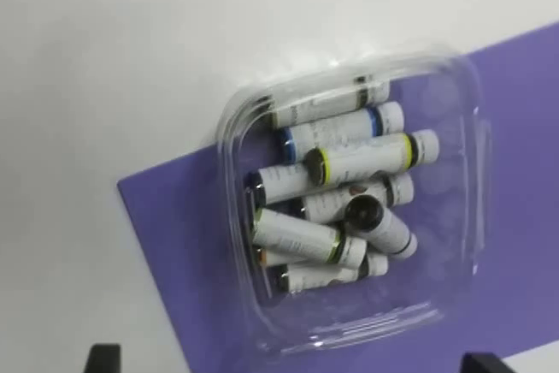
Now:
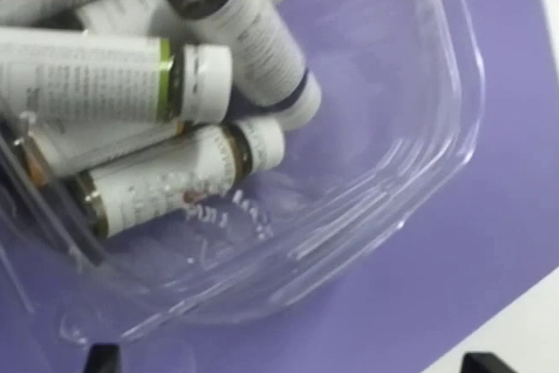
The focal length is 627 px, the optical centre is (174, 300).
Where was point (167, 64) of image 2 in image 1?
[336, 244]
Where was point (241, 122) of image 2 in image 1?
[369, 254]
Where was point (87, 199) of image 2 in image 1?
[282, 276]
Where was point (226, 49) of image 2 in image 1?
[365, 240]
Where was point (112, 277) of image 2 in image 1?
[284, 305]
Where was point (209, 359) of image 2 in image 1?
[320, 349]
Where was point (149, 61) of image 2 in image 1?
[328, 245]
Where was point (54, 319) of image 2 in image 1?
[251, 318]
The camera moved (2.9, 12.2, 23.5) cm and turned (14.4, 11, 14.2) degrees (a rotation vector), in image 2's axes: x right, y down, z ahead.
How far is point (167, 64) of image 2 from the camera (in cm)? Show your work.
Same point in image 1: (336, 244)
Lens distortion: small
Without the rotation = (336, 244) rotated by (-14.4, -11, -14.2) degrees = (214, 378)
Disparity in y = 378 - 64 = 314 px
Pixels from centre = 378 - 300 = 78 px
Depth = (focal length * move down - pixels from centre * move ahead) / disparity = (627 * 12.2 - 78 * 23.5) / 314 = (7649.4 - 1833) / 314 = 5816.4 / 314 = 18.5 cm
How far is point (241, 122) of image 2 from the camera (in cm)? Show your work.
Same point in image 1: (369, 254)
Lens distortion: small
Without the rotation = (369, 254) rotated by (-14.4, -11, -14.2) degrees = (247, 380)
Disparity in y = 380 - 122 = 258 px
Pixels from centre = 380 - 300 = 80 px
Depth = (focal length * move down - pixels from centre * move ahead) / disparity = (627 * 12.2 - 80 * 23.5) / 258 = (7649.4 - 1880) / 258 = 5769.4 / 258 = 22.4 cm
